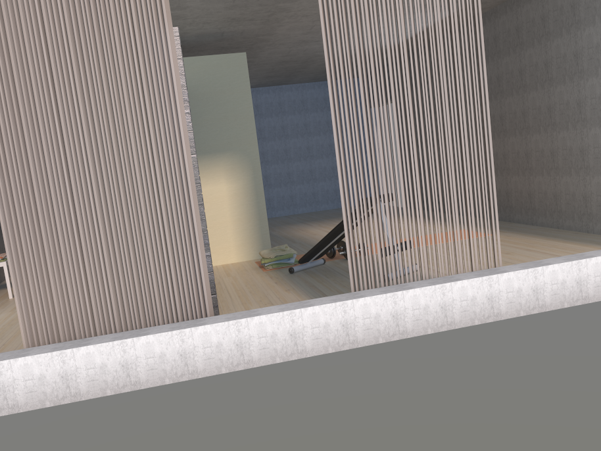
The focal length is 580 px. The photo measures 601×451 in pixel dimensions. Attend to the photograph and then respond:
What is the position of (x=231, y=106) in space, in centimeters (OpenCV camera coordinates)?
(-83, -143, 706)

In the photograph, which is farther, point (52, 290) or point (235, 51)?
point (235, 51)

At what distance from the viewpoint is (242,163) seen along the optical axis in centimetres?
714

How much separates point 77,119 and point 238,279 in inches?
120

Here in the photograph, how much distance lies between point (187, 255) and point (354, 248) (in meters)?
1.08

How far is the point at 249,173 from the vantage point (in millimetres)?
7172

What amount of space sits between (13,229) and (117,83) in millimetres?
1045

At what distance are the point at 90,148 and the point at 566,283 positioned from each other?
3188 millimetres

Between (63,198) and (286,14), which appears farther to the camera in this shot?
(286,14)

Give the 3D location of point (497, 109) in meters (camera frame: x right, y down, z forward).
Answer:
(2.59, -1.53, 7.68)

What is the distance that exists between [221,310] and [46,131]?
2099 millimetres

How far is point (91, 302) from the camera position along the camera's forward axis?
3500mm

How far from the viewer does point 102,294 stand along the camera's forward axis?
11.5ft

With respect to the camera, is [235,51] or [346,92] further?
[235,51]

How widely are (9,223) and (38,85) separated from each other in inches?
31.9

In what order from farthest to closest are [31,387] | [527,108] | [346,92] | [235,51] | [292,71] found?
[292,71]
[235,51]
[527,108]
[346,92]
[31,387]

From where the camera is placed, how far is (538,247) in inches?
231

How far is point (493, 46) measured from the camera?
298 inches

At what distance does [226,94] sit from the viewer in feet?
23.1

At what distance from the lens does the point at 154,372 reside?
11.2 ft

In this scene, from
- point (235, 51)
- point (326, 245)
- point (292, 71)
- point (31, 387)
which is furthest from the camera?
point (292, 71)

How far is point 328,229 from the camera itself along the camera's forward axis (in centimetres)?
934

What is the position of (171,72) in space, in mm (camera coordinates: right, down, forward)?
(-775, -922, 3527)
